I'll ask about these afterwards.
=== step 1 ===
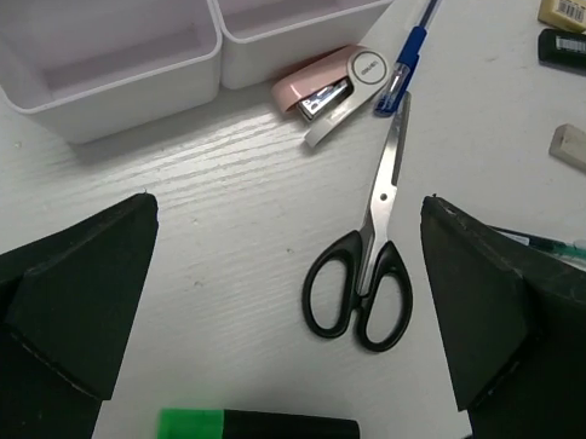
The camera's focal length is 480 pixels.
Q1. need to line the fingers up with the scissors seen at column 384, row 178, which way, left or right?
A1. In this image, the scissors seen at column 384, row 178 sit on the gripper's right.

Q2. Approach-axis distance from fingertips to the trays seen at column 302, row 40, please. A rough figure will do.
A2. For the fingertips to be even with the trays seen at column 302, row 40, the arm must advance 115 mm.

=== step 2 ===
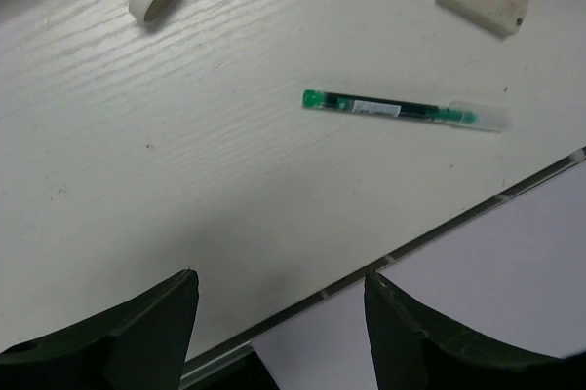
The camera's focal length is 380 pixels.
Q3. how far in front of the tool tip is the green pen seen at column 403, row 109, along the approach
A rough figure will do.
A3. The along-axis distance from the fingertips to the green pen seen at column 403, row 109 works out to 125 mm.

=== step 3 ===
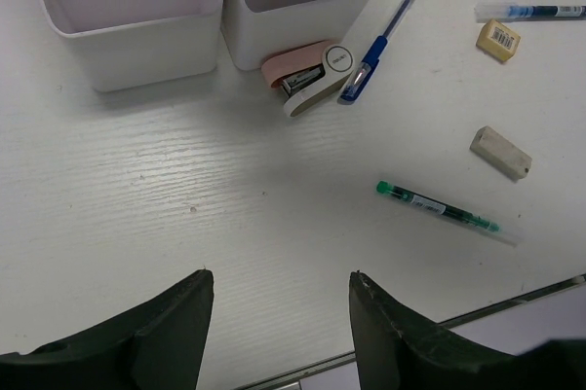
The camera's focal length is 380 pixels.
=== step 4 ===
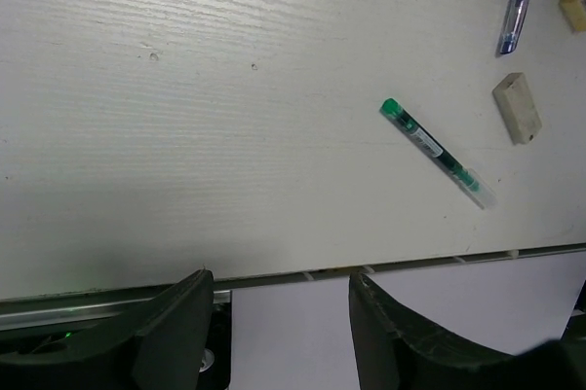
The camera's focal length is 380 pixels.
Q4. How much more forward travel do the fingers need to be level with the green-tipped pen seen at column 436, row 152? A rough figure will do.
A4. The fingertips would draw even with the green-tipped pen seen at column 436, row 152 after a forward move of 142 mm.

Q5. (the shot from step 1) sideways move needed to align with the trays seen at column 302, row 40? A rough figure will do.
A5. Centering the tool tip on the trays seen at column 302, row 40 calls for a sideways translation of 4 mm to the right.

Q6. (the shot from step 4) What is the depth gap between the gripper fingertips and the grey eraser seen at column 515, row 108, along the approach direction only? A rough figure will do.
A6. The grey eraser seen at column 515, row 108 lies ahead of the gripper tips, along the gripper axis, by 177 mm.

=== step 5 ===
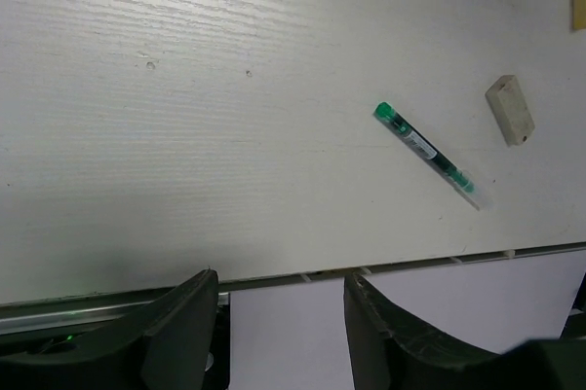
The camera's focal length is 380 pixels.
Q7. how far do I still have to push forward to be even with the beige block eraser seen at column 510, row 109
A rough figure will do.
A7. Only counting the approach direction, the beige block eraser seen at column 510, row 109 is forward of the fingertip plane by 180 mm.

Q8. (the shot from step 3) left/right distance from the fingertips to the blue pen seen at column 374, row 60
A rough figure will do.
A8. The off-center distance of the blue pen seen at column 374, row 60 from the gripper centerline is 70 mm to the right.

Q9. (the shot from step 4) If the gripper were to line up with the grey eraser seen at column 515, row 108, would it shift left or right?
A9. Aligning the TCP with the grey eraser seen at column 515, row 108 requires a shift to the right.

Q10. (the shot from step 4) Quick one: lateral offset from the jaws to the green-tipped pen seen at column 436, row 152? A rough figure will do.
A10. Compared with the fingertips, the green-tipped pen seen at column 436, row 152 sits off to the side by 108 mm to the right.

